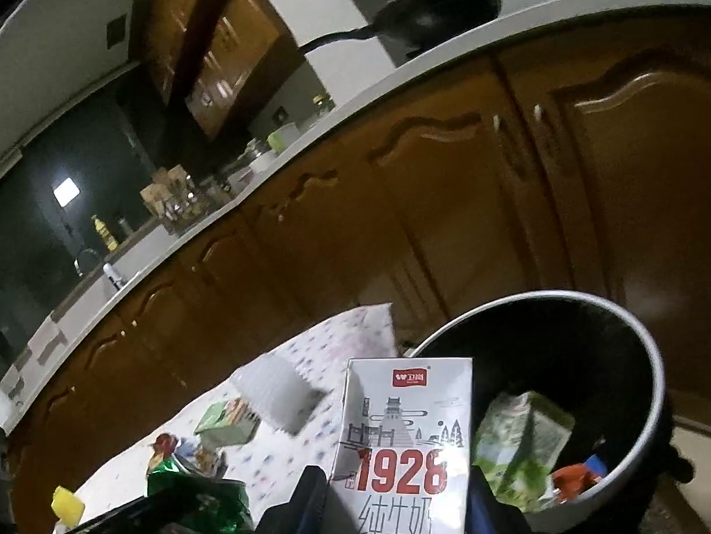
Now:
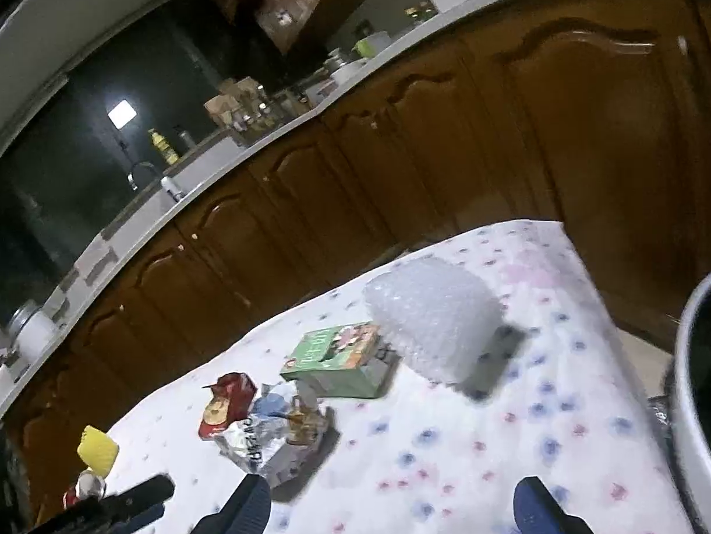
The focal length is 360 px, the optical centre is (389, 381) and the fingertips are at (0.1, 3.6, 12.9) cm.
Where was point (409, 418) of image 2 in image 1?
[261, 451]
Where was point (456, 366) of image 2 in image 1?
[281, 418]
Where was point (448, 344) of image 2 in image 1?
[270, 405]
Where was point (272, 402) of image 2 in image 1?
[186, 447]
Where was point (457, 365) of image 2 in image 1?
[281, 417]
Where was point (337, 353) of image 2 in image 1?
[224, 417]
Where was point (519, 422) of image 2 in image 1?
[310, 444]
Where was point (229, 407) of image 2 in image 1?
[163, 456]
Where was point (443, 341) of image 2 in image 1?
[268, 404]
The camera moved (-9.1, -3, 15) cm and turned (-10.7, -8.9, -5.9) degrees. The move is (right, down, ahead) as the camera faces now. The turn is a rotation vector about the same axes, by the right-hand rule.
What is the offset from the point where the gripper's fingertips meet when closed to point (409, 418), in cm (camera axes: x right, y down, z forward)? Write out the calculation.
Same point in image 1: (261, 451)
Lens distortion: too large to triangulate
Depth ≈ 22.2 cm
Right of the camera = (x − centre x) × depth / focal length = (409 − 389) × 22.2 / 360 = 1.2 cm
Down from the camera = (y − centre y) × depth / focal length = (418 − 381) × 22.2 / 360 = 2.3 cm
From the fingertips = (right, down, depth) − fingertips = (1.2, 2.3, 22.2) − (0.1, 3.6, 12.9) = (1.1, -1.3, 9.3) cm
Between the fingers? no
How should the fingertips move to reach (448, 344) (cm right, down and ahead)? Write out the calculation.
Same point in image 1: (270, 405)
Lens distortion: too large to triangulate
Depth ≈ 19.0 cm
Right of the camera = (x − centre x) × depth / focal length = (448 − 389) × 19.0 / 360 = 3.1 cm
Down from the camera = (y − centre y) × depth / focal length = (344 − 381) × 19.0 / 360 = -2.0 cm
From the fingertips = (right, down, depth) − fingertips = (3.1, -2.0, 19.0) − (0.1, 3.6, 12.9) = (3.0, -5.6, 6.1) cm
Between the fingers? no
